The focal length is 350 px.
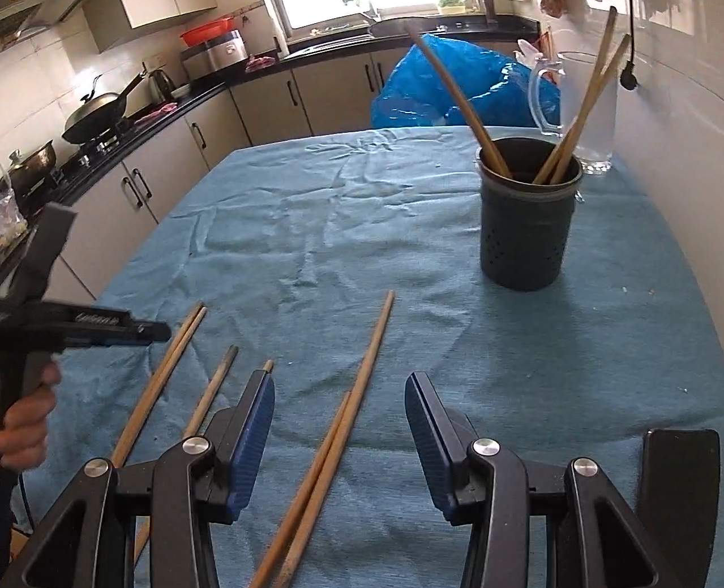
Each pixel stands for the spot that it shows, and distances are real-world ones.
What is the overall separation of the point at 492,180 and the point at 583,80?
0.831 ft

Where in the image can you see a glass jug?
(604, 117)

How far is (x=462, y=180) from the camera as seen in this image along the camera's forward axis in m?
0.39

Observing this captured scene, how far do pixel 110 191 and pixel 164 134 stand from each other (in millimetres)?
351

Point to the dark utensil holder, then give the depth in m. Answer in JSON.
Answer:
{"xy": [528, 227], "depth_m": 0.218}

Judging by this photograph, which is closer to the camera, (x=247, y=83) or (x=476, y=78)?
(x=476, y=78)

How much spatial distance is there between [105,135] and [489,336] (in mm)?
1516

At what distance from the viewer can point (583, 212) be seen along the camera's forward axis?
0.31 m

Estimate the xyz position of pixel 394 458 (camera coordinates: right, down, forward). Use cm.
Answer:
(2.1, 10.0, 19.5)

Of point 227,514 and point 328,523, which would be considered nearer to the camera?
point 227,514

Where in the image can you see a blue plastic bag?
(458,80)

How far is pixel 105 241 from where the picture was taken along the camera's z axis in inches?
35.61

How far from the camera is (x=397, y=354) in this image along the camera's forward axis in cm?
24.9

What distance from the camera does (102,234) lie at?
0.89m

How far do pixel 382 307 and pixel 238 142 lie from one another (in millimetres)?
1615

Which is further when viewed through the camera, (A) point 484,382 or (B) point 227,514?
(A) point 484,382

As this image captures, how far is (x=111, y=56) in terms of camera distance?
1144mm

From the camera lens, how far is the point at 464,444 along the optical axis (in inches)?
3.28

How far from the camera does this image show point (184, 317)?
31.9cm

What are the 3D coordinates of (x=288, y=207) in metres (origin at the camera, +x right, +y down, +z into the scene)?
(-0.092, -0.110, 0.423)
